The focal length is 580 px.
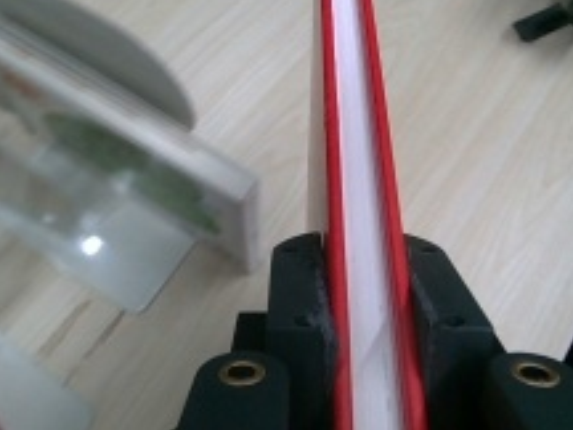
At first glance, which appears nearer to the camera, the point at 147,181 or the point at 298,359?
the point at 298,359

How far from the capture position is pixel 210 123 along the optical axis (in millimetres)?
447

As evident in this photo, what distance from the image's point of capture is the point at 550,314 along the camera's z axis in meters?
0.398

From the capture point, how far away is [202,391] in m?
0.067

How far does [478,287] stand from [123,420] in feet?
0.837

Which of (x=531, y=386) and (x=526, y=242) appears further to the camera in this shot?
(x=526, y=242)

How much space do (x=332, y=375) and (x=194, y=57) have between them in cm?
42.8

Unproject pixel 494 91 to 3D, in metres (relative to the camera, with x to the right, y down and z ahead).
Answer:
(0.172, -0.102, 0.475)

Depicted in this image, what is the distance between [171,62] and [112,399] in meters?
0.262

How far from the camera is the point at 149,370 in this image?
14.52 inches

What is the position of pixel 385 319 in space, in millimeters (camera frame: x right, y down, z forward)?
(15, 16, 85)

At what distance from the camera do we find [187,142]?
0.966 ft

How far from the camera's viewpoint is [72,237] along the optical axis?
0.401 meters

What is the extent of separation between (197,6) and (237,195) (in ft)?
0.899

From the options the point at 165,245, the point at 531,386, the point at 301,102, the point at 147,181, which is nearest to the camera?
the point at 531,386

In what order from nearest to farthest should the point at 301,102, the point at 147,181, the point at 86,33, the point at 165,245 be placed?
1. the point at 86,33
2. the point at 147,181
3. the point at 165,245
4. the point at 301,102

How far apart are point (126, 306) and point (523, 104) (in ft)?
1.144

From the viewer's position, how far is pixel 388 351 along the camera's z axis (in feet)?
0.270

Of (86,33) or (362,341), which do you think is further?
(86,33)

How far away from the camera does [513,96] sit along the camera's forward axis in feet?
1.555

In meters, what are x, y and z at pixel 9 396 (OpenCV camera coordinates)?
(-0.172, 0.113, 0.356)

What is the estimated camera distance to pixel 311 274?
9.2 centimetres

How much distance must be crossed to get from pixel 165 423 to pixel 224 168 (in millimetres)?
174
